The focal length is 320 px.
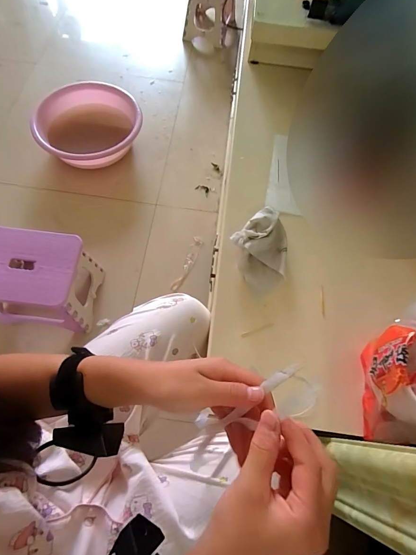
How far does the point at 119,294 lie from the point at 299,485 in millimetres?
743

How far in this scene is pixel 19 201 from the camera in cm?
97.2

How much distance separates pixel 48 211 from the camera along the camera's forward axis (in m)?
0.978

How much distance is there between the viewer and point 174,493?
441 mm

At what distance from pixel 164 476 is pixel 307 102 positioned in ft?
2.648

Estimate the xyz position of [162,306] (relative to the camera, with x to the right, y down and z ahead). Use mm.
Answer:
(-82, 52, 573)

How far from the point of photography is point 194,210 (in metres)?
1.017

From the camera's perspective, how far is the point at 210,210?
102.3 centimetres

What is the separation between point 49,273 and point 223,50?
3.979 feet

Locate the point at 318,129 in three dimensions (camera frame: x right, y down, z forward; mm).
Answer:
(263, -353, 766)

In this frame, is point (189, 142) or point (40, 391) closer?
point (40, 391)

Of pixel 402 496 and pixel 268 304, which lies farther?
pixel 268 304

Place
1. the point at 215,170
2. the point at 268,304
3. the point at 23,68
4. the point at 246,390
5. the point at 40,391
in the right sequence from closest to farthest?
1. the point at 246,390
2. the point at 40,391
3. the point at 268,304
4. the point at 215,170
5. the point at 23,68

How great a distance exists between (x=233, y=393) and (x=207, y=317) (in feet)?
0.968

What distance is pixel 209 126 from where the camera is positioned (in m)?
1.154

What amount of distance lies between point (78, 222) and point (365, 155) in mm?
808

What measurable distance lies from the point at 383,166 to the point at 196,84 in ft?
2.786

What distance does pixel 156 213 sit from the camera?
991 mm

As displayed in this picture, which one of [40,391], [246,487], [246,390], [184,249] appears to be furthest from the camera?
[184,249]

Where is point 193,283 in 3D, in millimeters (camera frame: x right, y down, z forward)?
(-42, 15, 914)

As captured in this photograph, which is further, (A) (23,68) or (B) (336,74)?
(A) (23,68)

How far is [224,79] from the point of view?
4.095ft

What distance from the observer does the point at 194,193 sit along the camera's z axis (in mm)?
1036
